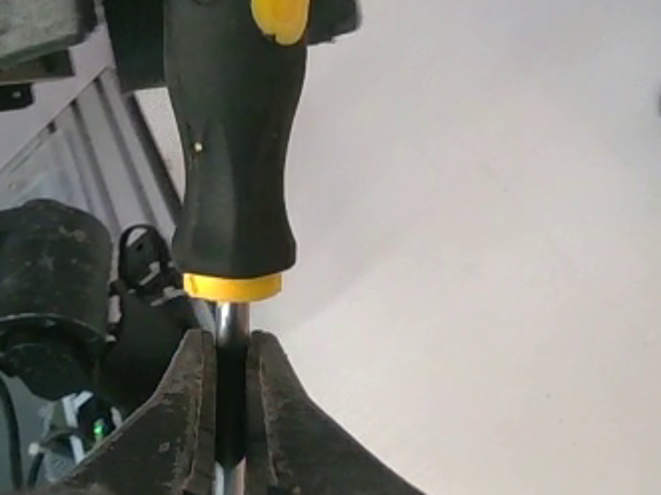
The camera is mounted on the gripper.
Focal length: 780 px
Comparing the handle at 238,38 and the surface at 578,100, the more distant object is the surface at 578,100.
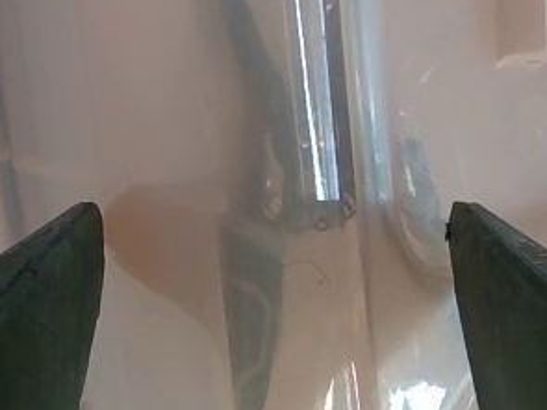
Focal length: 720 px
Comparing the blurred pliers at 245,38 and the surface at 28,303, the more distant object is the blurred pliers at 245,38.
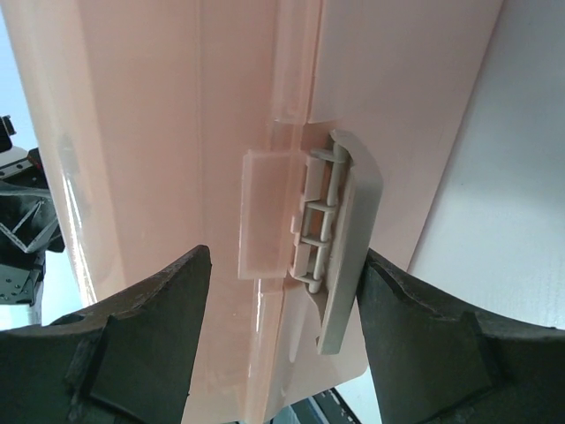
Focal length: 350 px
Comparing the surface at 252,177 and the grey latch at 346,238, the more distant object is the surface at 252,177.
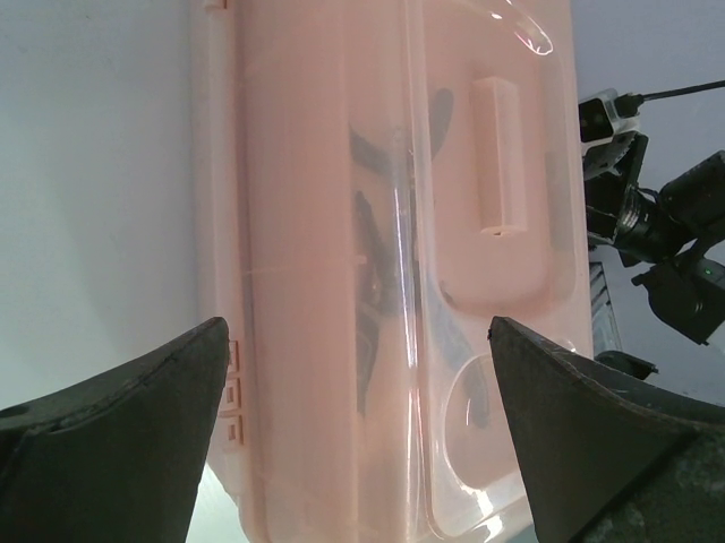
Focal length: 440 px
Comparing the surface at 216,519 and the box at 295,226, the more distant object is the surface at 216,519.
